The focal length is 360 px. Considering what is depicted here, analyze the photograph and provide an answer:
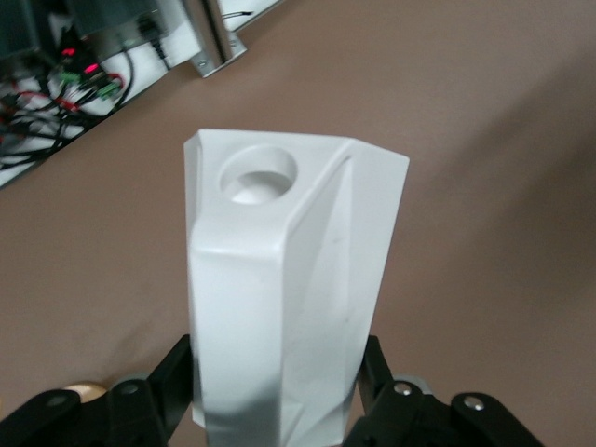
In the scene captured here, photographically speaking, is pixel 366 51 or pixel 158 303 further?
pixel 366 51

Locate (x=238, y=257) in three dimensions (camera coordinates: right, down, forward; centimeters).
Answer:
(-1.7, 0.8, 10.0)

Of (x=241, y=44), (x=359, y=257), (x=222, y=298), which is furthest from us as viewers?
(x=241, y=44)

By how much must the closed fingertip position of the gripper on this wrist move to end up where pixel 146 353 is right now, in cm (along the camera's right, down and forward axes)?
(-21.4, 12.1, 35.8)

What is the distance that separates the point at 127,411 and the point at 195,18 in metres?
0.505

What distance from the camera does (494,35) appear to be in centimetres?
58.1

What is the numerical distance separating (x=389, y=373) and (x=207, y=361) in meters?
0.062

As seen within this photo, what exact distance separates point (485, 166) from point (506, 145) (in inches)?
1.89

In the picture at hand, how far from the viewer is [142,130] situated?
0.553m

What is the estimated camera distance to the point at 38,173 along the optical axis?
543mm

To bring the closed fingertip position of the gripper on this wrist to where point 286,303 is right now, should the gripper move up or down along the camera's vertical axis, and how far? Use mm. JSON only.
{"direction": "up", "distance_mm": 39}

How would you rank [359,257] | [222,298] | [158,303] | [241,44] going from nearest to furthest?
[222,298] → [359,257] → [158,303] → [241,44]

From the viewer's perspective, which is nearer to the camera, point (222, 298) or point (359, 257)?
point (222, 298)

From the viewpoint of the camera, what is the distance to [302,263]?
0.384 feet

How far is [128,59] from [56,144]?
173 millimetres

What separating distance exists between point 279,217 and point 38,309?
578mm

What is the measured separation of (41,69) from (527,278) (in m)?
0.795

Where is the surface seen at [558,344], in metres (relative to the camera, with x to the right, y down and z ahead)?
(0.385, 0.174, 0.535)

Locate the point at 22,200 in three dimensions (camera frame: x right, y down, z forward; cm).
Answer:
(-41.9, -4.1, 53.9)

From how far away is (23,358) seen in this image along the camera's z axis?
1.698ft

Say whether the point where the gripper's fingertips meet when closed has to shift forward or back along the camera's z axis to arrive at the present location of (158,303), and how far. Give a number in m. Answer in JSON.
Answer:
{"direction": "forward", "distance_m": 0.365}

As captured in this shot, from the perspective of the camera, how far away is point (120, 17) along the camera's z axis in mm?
507

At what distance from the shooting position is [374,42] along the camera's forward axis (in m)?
0.576

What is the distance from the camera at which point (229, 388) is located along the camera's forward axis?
0.123 meters

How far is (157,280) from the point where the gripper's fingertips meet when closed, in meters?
0.420

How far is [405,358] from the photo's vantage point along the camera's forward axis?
529mm

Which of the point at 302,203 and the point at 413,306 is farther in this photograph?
the point at 413,306
